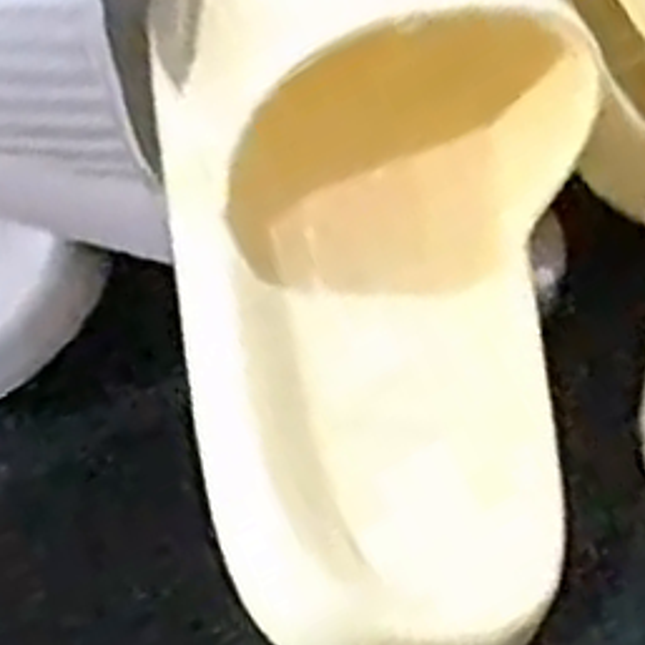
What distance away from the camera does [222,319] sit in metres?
0.393

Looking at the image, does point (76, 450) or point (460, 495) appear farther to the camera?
point (76, 450)

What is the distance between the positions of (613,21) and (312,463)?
0.184m

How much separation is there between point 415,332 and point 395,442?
0.107 ft

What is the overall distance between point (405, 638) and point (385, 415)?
57mm

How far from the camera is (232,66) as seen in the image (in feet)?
1.353

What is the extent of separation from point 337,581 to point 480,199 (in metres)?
0.116

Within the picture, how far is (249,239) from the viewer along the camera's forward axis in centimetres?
40.3

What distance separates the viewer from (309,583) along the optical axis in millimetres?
365

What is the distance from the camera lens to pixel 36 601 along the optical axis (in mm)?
422

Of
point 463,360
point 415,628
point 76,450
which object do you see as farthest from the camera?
point 76,450

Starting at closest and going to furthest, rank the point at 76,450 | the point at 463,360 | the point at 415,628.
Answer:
the point at 415,628, the point at 463,360, the point at 76,450

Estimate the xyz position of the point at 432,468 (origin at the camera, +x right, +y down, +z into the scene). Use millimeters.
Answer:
(26, 34, 386)

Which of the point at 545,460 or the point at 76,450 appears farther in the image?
the point at 76,450

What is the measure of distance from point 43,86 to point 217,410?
90mm

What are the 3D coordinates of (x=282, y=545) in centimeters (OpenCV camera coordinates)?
(-0.9, 5.0, 37.0)

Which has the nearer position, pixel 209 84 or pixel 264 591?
pixel 264 591

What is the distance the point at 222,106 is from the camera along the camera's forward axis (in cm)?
41.0

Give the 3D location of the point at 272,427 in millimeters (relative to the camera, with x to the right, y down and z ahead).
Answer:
(-12, 25, 383)

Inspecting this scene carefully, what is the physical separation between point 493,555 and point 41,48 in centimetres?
16.0

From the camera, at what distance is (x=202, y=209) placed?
0.402m

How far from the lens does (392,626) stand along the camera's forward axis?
0.360m

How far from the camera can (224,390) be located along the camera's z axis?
15.21 inches
